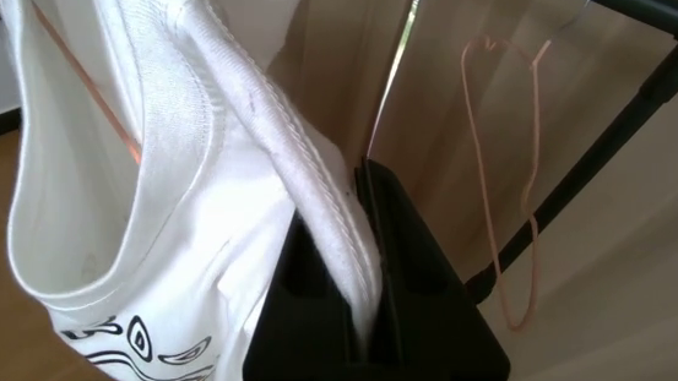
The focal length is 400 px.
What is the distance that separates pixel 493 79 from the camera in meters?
0.661

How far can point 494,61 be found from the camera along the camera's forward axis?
647mm

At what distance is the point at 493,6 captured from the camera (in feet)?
2.016

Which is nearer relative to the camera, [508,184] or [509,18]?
[509,18]

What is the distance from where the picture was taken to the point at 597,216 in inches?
25.89

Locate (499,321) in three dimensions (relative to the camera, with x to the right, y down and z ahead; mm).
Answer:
(388, 318, 974)

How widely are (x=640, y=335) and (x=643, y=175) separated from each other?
322 millimetres

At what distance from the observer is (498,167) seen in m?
0.759

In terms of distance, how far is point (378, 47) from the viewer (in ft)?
2.669

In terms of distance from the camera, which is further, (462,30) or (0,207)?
(0,207)

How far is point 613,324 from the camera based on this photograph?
746mm

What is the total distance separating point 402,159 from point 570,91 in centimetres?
40.2

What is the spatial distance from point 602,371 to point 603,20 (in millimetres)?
687

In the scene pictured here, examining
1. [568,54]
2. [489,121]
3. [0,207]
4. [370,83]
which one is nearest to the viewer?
[568,54]

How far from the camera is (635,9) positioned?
29.6 centimetres

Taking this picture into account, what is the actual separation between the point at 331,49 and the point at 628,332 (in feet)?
2.669

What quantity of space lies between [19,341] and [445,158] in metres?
1.301

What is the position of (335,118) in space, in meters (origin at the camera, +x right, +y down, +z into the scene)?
(-0.009, -0.188, 1.037)

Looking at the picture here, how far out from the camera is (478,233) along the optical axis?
0.900 metres

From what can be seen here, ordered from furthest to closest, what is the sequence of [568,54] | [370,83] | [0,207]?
[0,207], [370,83], [568,54]

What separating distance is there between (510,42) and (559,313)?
0.563 m

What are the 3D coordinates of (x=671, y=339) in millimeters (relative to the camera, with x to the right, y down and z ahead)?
(553, 249, 680)

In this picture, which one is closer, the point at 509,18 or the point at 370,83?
the point at 509,18
